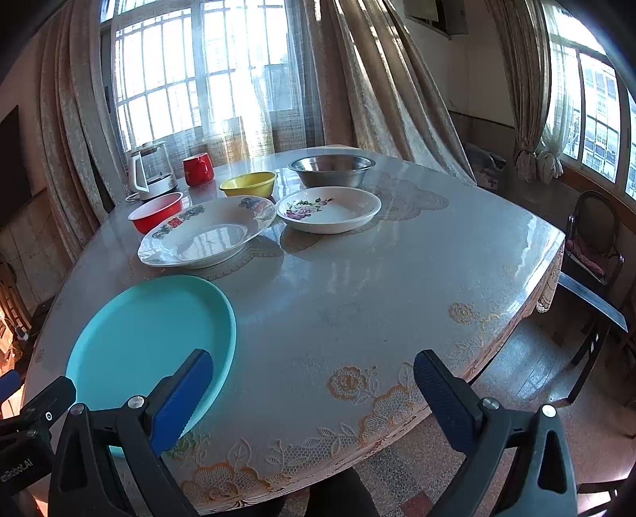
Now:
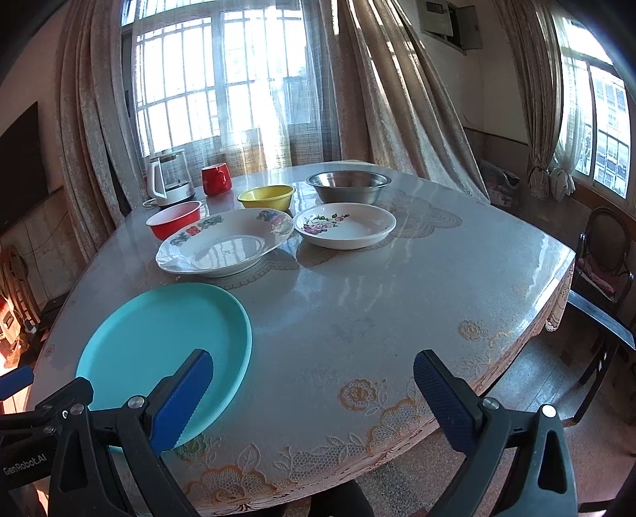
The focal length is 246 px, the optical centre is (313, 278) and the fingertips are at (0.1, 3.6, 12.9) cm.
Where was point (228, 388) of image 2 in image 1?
[214, 382]
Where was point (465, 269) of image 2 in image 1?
[454, 250]
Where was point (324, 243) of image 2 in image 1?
[308, 228]
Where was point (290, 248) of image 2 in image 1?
[274, 234]
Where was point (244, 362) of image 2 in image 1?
[229, 354]
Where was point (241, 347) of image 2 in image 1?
[226, 338]
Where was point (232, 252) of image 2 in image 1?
[218, 242]
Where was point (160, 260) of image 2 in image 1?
[142, 255]
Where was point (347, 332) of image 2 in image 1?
[334, 318]
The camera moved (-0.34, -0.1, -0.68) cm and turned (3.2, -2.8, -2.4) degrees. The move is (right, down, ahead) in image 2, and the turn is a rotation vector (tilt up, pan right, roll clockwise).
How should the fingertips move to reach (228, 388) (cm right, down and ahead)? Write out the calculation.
Same point in image 1: (214, 382)
Lens distortion: too large to triangulate
Depth ≈ 15.8 cm
Right of the camera ≈ -6.2 cm
Down from the camera ≈ 8.0 cm
Offset = (right, down, depth) - fingertips = (-6.2, 8.0, 15.8) - (0.1, 3.6, 12.9) = (-6.3, 4.4, 2.9) cm
Between the fingers? no
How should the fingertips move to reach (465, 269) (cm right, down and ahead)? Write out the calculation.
Same point in image 1: (454, 250)
Lens distortion: too large to triangulate
Depth ≈ 27.0 cm
Right of the camera ≈ 19.5 cm
Down from the camera ≈ -1.1 cm
Offset = (right, down, depth) - fingertips = (19.5, -1.1, 27.0) - (0.1, 3.6, 12.9) = (19.4, -4.7, 14.1) cm
Between the fingers? no
